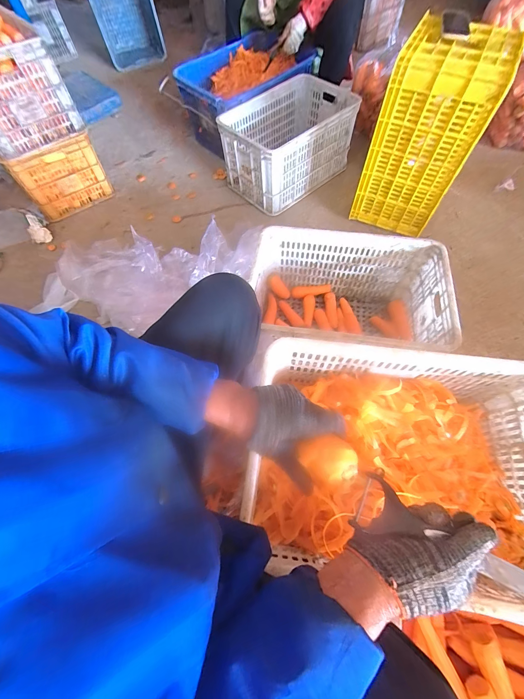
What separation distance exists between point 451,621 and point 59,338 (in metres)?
0.917

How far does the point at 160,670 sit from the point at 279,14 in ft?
6.680

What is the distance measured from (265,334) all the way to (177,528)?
1.570 ft

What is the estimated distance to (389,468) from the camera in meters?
0.583

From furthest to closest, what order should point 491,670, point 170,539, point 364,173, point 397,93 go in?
point 364,173, point 397,93, point 491,670, point 170,539

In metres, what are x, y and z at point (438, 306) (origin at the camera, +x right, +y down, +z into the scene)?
(0.479, -0.118, 0.749)

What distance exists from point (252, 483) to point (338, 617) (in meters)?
0.263

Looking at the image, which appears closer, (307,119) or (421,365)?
(421,365)

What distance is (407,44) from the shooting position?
2.505 ft

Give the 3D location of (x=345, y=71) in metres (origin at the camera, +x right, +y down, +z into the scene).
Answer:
(0.413, -1.367, 1.354)

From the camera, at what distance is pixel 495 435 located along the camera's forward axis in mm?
695

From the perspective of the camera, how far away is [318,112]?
4.264 ft

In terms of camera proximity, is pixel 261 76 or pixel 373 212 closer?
pixel 373 212

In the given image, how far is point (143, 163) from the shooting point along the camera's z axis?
1440 millimetres

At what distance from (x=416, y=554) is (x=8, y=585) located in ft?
0.995

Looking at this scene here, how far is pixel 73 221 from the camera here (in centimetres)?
127.4

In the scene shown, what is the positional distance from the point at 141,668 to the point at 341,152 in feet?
5.274

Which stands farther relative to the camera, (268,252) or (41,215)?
(41,215)

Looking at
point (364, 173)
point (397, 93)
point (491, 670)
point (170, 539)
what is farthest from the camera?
point (364, 173)

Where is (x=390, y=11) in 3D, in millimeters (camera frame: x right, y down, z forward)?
(822, -2161, 1764)

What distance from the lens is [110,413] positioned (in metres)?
0.261

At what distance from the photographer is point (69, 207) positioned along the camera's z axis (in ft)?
4.176

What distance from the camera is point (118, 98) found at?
1.567 metres
